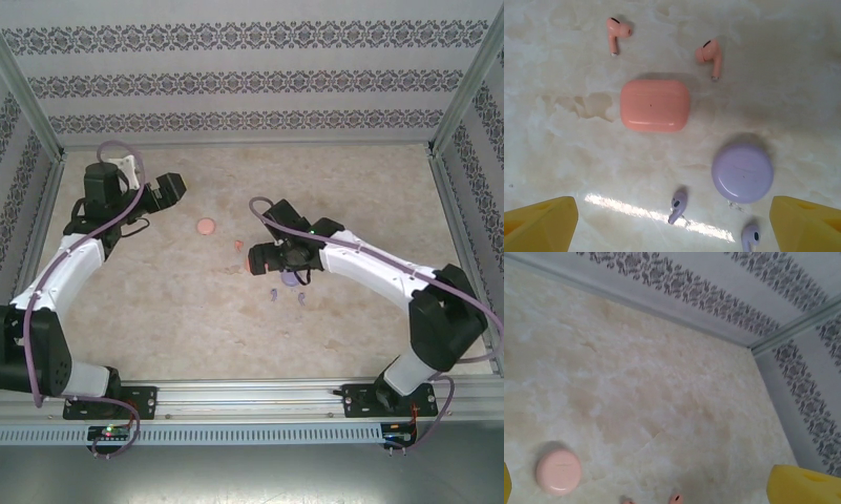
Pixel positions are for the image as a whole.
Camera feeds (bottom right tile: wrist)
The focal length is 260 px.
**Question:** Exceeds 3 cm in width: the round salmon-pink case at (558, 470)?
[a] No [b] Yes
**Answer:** [b]

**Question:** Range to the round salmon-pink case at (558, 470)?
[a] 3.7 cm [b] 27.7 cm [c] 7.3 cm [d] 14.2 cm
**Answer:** [b]

